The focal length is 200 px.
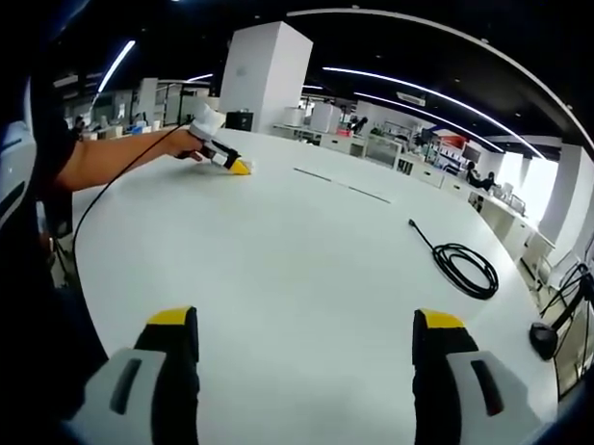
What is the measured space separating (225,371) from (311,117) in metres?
2.639

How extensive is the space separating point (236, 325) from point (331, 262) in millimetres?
140

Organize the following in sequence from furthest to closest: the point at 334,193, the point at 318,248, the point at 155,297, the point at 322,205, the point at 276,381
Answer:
the point at 334,193
the point at 322,205
the point at 318,248
the point at 155,297
the point at 276,381

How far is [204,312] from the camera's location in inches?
6.00

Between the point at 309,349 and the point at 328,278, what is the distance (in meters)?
0.091

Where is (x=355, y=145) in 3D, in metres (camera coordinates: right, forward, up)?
(0.697, 2.221, 0.917)

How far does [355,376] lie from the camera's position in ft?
0.394

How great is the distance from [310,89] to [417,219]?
608.1cm

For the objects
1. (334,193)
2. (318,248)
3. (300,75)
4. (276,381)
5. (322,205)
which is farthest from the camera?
(300,75)

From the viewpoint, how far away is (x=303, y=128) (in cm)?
241.5

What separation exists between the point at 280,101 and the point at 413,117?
434.7 cm

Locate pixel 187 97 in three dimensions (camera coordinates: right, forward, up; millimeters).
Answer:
(-3578, 4865, 3982)

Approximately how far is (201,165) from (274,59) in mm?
2670

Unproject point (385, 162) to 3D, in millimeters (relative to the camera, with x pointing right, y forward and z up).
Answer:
(1004, 2071, 687)

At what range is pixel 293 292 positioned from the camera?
0.194 meters

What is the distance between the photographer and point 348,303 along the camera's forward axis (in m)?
0.190

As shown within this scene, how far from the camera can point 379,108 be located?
16.003ft

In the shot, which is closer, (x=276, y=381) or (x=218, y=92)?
(x=276, y=381)

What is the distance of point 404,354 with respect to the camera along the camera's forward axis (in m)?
0.136

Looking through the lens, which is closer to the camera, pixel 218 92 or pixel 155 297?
pixel 155 297

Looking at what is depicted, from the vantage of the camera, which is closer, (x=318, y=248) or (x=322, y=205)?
(x=318, y=248)

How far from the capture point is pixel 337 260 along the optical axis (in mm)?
250

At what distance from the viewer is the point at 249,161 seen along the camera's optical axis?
1.584ft
